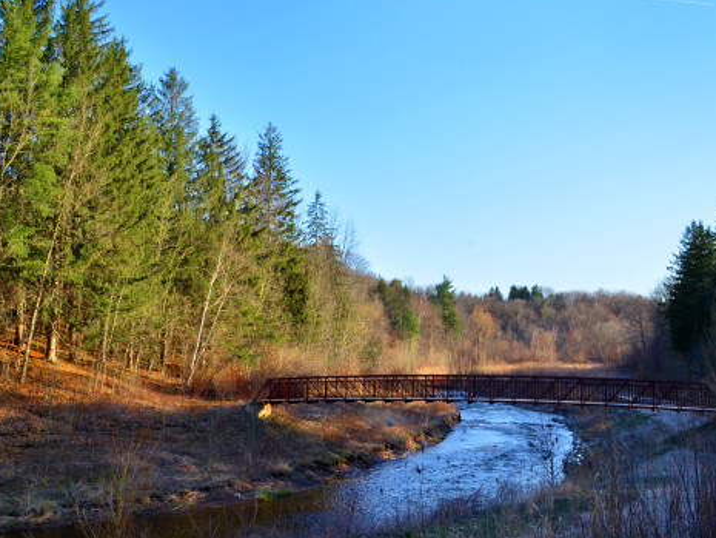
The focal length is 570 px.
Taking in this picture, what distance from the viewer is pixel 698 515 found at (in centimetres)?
497

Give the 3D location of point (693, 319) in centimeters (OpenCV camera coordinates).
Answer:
(2232, 342, 3906)

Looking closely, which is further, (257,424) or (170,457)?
(257,424)

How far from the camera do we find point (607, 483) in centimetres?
578

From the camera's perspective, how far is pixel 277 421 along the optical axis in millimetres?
25884

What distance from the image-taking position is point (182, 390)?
28.5m

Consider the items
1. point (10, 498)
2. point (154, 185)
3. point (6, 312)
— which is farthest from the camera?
point (154, 185)

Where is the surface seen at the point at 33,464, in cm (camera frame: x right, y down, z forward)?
(-1019, 613, 1708)

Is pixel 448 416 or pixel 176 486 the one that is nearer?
pixel 176 486

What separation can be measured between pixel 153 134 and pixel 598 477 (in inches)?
1052

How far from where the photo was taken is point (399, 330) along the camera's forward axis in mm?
64807

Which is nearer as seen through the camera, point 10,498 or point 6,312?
point 10,498

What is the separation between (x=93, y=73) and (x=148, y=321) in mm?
11621

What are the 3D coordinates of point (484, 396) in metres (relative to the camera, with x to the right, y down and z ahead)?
(5.63, 5.75, 25.68)

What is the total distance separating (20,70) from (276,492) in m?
17.6

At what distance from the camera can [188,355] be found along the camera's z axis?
106 feet

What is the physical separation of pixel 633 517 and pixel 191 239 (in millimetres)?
28446

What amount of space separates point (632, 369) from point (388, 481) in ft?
133

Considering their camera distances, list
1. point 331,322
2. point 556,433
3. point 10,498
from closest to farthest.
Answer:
point 10,498 → point 556,433 → point 331,322

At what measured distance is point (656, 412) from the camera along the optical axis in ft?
110

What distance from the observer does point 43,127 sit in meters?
20.8

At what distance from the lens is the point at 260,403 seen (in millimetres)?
25347

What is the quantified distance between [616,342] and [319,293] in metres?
49.5
